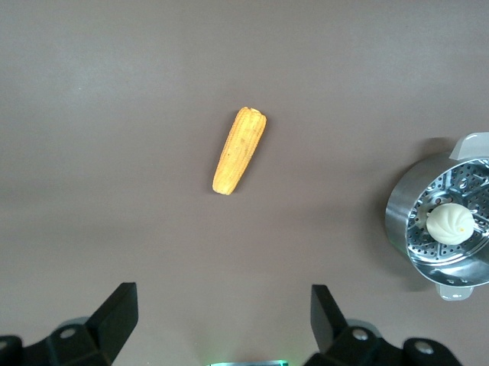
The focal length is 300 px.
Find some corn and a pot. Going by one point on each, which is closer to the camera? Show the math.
Corn: pixel (248, 126), depth ~ 48.3 cm
Pot: pixel (454, 177), depth ~ 56.1 cm
Compare the depths: 48.3 < 56.1
Closer: corn
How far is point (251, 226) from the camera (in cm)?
57.7
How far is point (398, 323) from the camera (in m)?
0.647
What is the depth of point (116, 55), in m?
0.490
